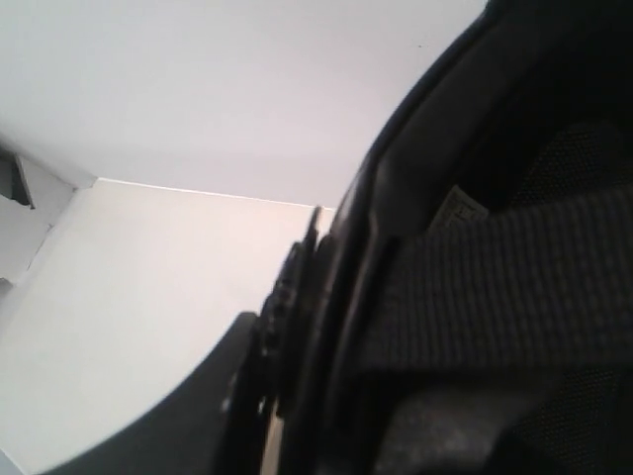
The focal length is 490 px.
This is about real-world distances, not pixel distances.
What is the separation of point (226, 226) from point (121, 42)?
15.40 inches

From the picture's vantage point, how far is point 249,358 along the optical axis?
0.09 meters

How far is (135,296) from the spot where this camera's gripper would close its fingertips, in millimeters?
955

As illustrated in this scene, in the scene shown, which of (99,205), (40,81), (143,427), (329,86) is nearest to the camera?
(143,427)

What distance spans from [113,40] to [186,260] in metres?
0.44

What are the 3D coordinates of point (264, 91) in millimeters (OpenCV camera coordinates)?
(-67, -166, 649)

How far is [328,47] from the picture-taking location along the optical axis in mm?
540

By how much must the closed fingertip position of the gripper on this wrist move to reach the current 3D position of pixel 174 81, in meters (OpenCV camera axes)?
(-0.202, -0.226, 0.588)

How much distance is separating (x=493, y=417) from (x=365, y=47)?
0.50 meters

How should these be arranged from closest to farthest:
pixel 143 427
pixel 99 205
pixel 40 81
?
pixel 143 427 < pixel 40 81 < pixel 99 205

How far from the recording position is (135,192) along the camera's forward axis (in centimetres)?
116.0

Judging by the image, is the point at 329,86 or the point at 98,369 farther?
the point at 98,369

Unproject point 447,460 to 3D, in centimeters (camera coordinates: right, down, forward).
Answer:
(1.6, 3.0, 6.1)

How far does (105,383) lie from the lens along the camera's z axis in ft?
3.02

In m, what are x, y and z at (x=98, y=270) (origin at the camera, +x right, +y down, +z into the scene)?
(-0.482, 0.122, 1.093)

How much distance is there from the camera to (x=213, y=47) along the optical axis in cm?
61.5

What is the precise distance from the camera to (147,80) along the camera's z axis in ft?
2.41

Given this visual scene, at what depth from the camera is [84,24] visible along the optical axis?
0.67 m

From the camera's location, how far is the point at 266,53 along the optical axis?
589mm

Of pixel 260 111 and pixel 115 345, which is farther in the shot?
pixel 115 345

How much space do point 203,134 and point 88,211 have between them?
23.00 inches

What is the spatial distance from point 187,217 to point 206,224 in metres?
0.06

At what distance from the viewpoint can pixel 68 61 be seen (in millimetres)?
766

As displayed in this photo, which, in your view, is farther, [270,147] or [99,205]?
[99,205]

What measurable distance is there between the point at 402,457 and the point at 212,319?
837 millimetres

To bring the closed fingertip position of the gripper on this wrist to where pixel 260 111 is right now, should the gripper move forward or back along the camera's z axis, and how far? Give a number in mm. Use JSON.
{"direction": "forward", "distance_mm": 569}

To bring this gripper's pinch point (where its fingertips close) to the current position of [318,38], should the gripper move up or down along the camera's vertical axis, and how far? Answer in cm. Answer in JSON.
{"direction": "up", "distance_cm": 22.7}
